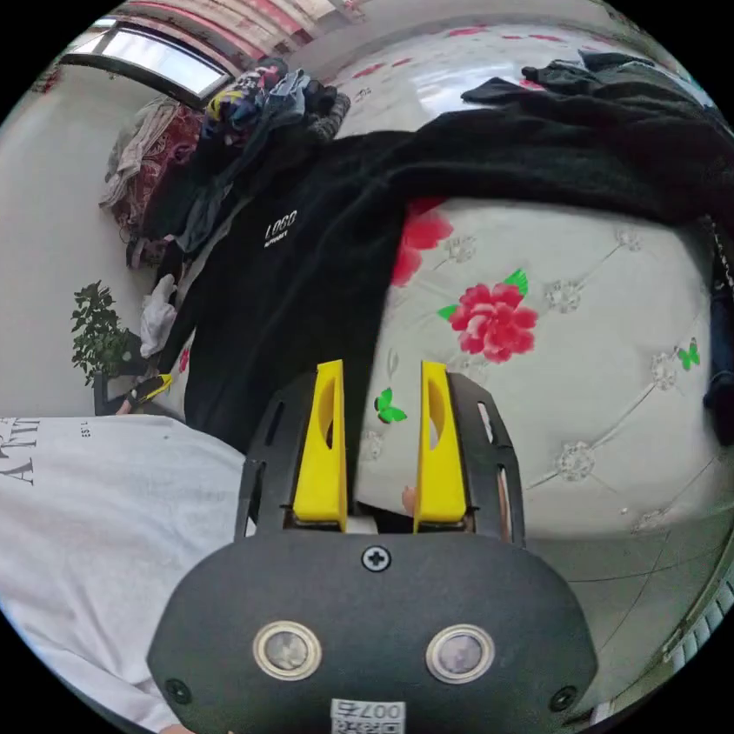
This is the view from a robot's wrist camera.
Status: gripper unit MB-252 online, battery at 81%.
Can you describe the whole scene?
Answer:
A gripper points towards a pale, floral-patterned surface with a dark garment laid across it. A heap of mixed clothes sits towards the upper left, with a leafy plant below it near a plain wall. Part of someone's white top with printed lettering is visible at the lower left.
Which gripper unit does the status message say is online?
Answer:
The gripper unit online is MB-252.
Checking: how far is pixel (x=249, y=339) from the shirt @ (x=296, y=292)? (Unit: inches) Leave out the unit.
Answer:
5.6
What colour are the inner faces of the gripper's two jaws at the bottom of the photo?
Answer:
Bright yellow
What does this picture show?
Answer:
A fisheye view from a gripper shows a black long-sleeved garment spread out on a flower-patterned surface, with other clothes piled nearby.
